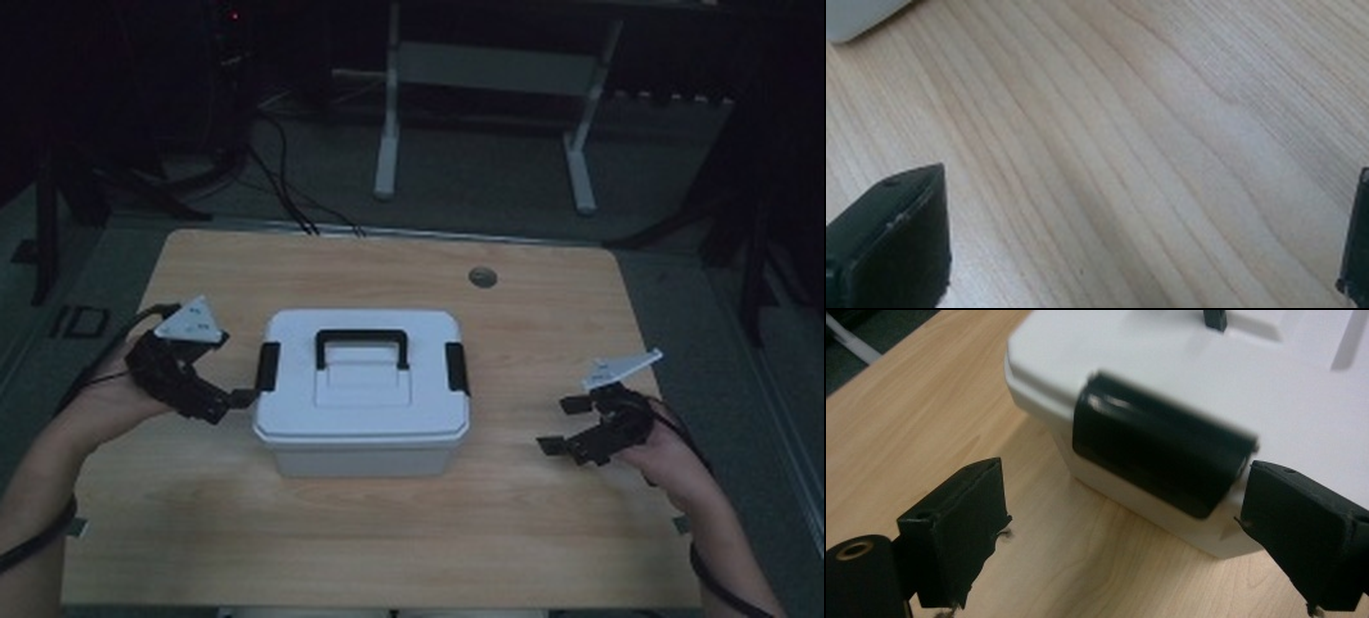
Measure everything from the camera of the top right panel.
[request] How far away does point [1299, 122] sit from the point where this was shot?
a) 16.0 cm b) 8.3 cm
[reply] a) 16.0 cm
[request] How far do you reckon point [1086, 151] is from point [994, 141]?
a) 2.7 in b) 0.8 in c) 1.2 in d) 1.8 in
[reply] c) 1.2 in
